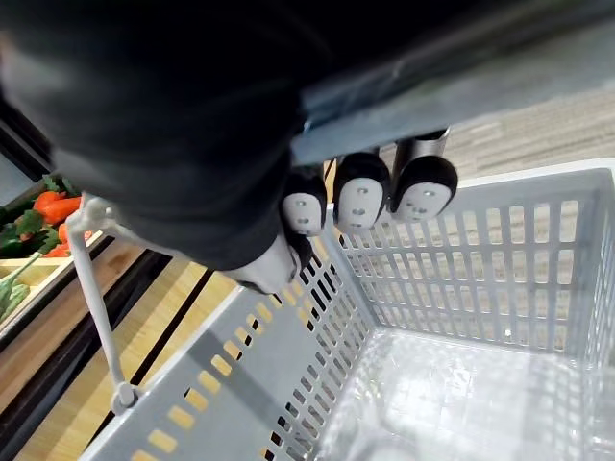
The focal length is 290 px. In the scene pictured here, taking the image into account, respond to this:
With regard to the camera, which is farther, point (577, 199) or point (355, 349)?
point (355, 349)

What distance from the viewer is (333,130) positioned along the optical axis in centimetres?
6.4

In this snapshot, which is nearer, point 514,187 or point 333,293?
point 514,187

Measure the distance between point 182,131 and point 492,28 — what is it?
2.03 inches

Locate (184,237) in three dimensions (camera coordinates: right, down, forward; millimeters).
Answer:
(-28, -1, 70)

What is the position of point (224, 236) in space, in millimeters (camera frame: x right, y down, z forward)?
(-19, -1, 71)

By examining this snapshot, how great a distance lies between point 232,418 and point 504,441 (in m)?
0.228

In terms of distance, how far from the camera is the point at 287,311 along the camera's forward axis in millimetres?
272

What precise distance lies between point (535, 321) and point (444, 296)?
0.075 metres

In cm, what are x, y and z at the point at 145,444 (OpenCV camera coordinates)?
(-9.2, 12.1, 17.3)

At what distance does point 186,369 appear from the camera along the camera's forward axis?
19.5 centimetres

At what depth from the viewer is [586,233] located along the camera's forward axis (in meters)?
0.192

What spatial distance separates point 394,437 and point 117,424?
24.1 centimetres

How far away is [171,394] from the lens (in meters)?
0.186

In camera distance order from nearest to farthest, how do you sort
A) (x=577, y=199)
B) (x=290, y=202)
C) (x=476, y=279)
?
(x=290, y=202)
(x=577, y=199)
(x=476, y=279)

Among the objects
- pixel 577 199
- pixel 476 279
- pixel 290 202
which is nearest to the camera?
pixel 290 202

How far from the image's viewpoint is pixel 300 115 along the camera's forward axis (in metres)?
0.062

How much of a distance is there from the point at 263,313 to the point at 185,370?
75mm

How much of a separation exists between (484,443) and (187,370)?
254 millimetres

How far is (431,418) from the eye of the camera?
0.910 feet

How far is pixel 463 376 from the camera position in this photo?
0.953 feet

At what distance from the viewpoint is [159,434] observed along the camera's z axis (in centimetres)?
18.0

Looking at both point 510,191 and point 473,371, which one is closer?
point 510,191
